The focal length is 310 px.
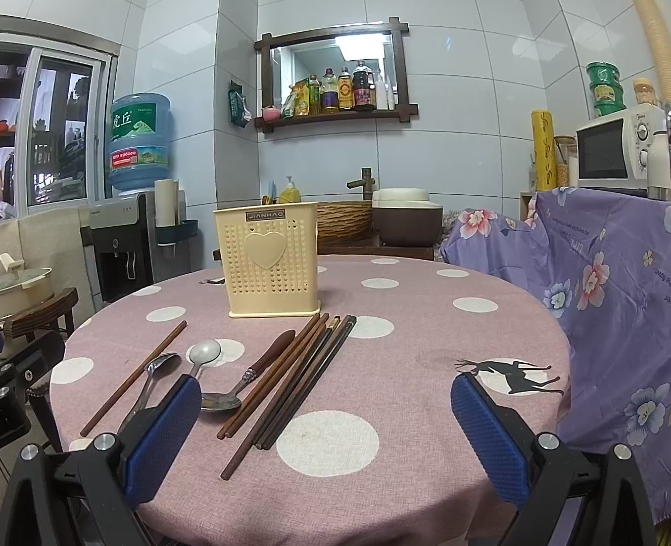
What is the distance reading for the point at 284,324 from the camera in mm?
403

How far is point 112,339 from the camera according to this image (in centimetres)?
34.8

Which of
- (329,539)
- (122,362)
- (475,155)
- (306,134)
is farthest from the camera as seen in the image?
(306,134)

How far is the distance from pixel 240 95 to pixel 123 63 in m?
0.67

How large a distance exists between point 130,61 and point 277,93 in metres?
0.81

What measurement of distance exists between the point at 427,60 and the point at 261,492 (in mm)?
1629

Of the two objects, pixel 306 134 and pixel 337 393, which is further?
pixel 306 134

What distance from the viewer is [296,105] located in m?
1.29

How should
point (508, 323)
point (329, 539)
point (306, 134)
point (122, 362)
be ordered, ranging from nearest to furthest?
point (329, 539) → point (122, 362) → point (508, 323) → point (306, 134)

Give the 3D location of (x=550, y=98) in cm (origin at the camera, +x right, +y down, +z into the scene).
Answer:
(104.7, -85.8, 106.0)

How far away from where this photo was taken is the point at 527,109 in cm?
114.7

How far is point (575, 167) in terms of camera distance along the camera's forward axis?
34.60 inches

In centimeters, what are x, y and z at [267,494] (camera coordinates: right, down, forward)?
(-3.9, 12.8, 14.4)

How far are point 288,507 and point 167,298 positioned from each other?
0.50m

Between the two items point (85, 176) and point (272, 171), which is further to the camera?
point (272, 171)

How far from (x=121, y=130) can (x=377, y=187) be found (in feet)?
3.70

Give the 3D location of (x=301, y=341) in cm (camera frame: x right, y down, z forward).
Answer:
(-3.9, 7.8, 34.6)

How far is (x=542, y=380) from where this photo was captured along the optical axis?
23.1 centimetres

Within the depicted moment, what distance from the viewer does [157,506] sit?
4.78 inches

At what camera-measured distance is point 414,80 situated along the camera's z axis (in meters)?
1.23

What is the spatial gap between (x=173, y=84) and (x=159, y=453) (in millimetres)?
1464

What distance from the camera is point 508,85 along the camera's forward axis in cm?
113.8

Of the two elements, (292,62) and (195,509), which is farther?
(292,62)
